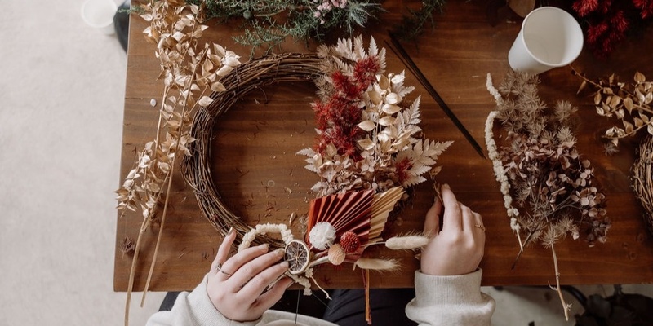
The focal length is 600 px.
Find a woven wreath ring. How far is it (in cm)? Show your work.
Position in the image: (219, 107)
Endpoints: (200, 208), (273, 55)
Apparent size = √((273 − 200)² + (208 − 55)²) = 170 px
True size ≈ 23.7 cm
Distance from the camera = focal length × true size ÷ apparent size = 600 × 23.7 ÷ 170 = 83.6 cm
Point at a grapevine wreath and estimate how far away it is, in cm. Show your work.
Position in the image: (339, 156)
Endpoints: (305, 293), (352, 39)
Apparent size = √((352 − 305)² + (293 − 39)²) = 258 px
True size ≈ 34.6 cm
Distance from the camera = focal length × true size ÷ apparent size = 600 × 34.6 ÷ 258 = 80.5 cm
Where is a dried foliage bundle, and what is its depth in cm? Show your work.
Position in the image: (544, 169)
Endpoints: (508, 74), (566, 314)
Apparent size = √((566 − 508)² + (314 − 74)²) = 247 px
True size ≈ 34.4 cm
Distance from the camera = focal length × true size ÷ apparent size = 600 × 34.4 ÷ 247 = 83.6 cm
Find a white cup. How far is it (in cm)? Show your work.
Position in the image: (546, 41)
Endpoints: (510, 65), (576, 21)
Apparent size = √((576 − 510)² + (65 − 21)²) = 79 px
True size ≈ 11.1 cm
Distance from the camera = focal length × true size ÷ apparent size = 600 × 11.1 ÷ 79 = 84.3 cm
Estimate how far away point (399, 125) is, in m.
0.799
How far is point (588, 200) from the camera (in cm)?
80.9
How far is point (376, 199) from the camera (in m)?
0.772
